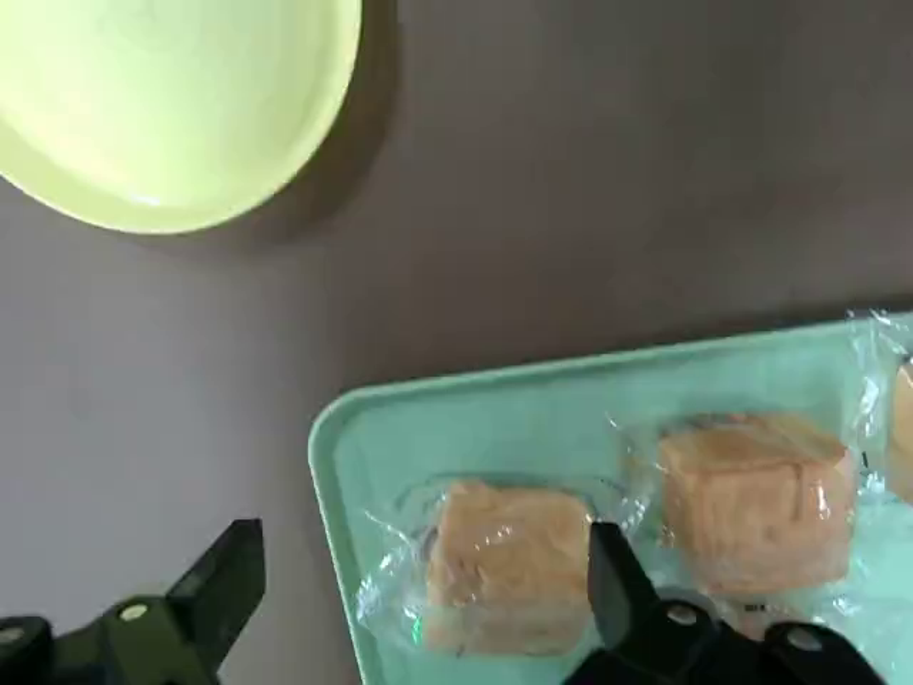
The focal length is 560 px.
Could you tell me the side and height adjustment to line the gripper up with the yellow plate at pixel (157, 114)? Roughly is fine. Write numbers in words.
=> left one hundred twenty-seven millimetres, then up one hundred forty-three millimetres
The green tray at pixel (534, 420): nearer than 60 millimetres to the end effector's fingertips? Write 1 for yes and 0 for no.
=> 0
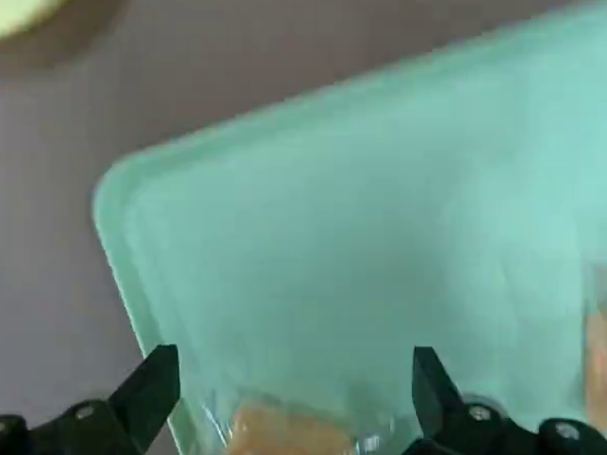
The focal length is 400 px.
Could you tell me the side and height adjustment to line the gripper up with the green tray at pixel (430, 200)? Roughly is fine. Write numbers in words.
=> right seventy-two millimetres, then up fifty-three millimetres
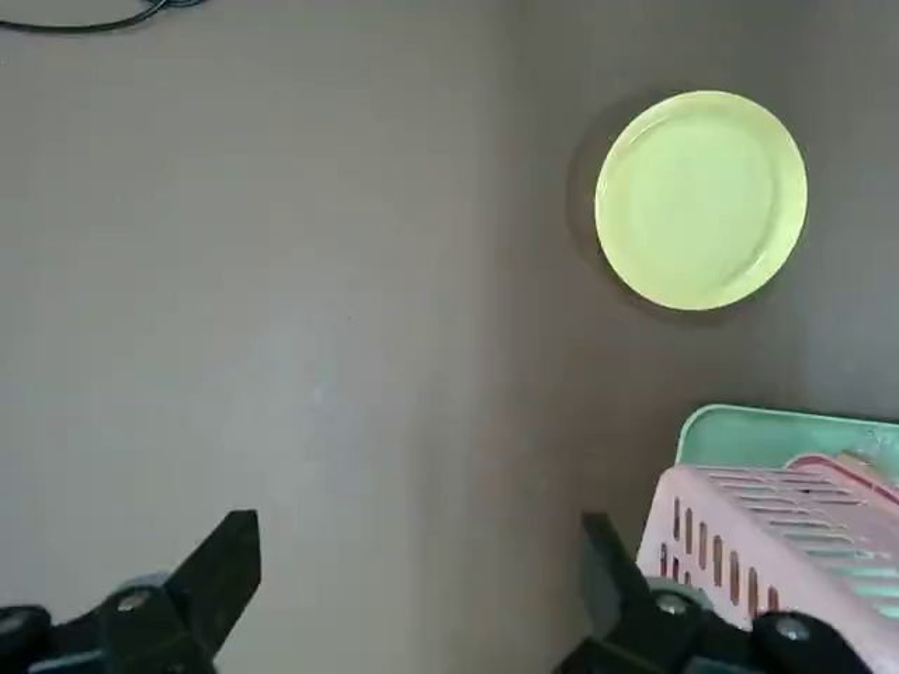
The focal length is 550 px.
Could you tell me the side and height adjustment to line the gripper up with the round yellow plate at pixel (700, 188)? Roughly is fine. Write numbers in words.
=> right two hundred twenty-four millimetres, then up one hundred forty-seven millimetres
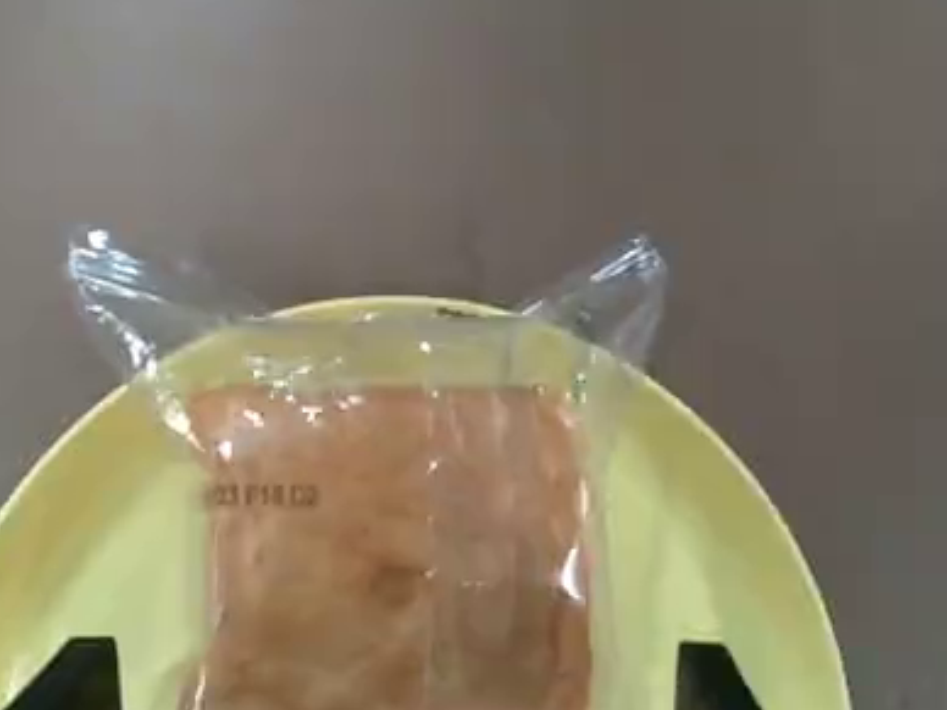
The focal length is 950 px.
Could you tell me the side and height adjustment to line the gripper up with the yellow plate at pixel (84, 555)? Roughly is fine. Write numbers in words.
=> left seventy-two millimetres, then up zero millimetres
